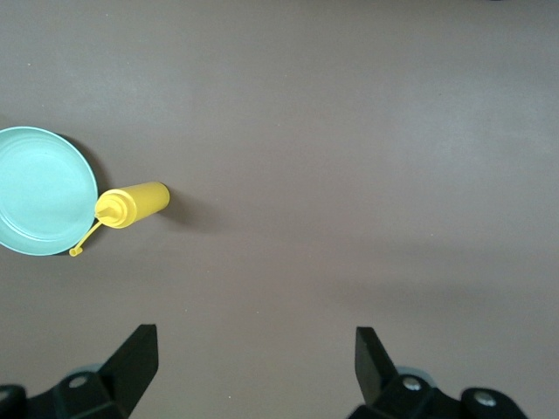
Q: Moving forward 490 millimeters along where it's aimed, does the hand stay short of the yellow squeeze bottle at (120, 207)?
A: no
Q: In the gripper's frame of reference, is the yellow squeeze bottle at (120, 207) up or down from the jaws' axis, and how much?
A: 3.7 centimeters up
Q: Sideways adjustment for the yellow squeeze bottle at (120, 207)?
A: 17.6 centimeters to the left
